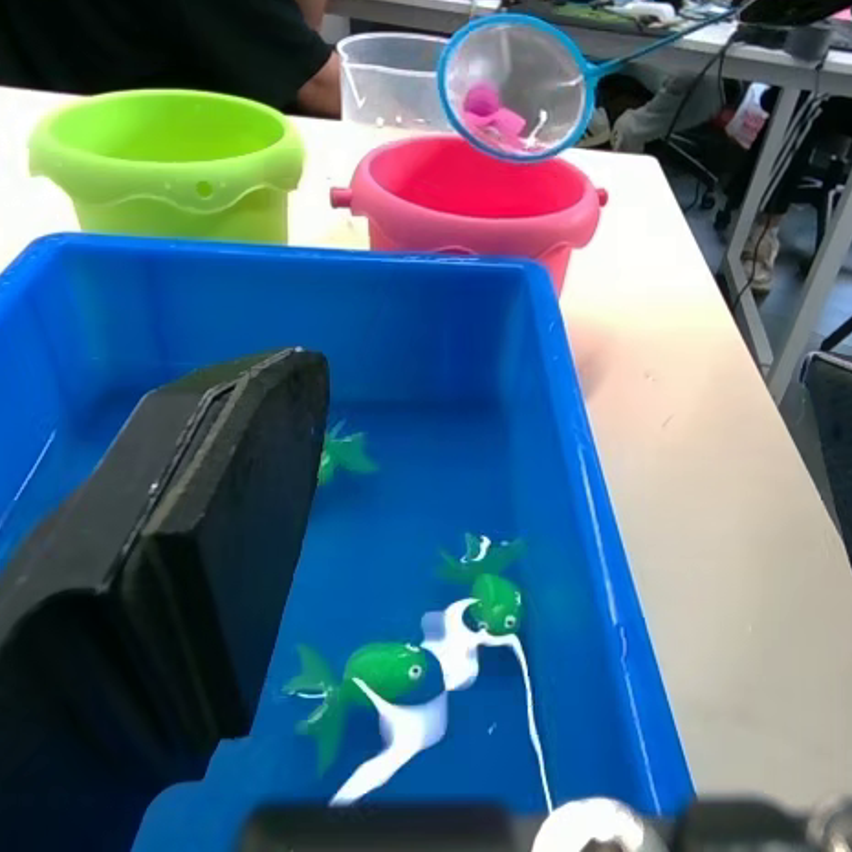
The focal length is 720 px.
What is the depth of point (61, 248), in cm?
25.7
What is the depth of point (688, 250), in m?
0.519
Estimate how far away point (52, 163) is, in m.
0.293
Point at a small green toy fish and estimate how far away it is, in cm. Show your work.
Location: (484, 557)
Opposite edges: (442, 557), (517, 557)
Size in the image = 517 − 442 = 75 px
True size ≈ 2.6 cm
Depth = focal length × true size ÷ size in the image = 720 × 2.6 ÷ 75 = 25.0 cm
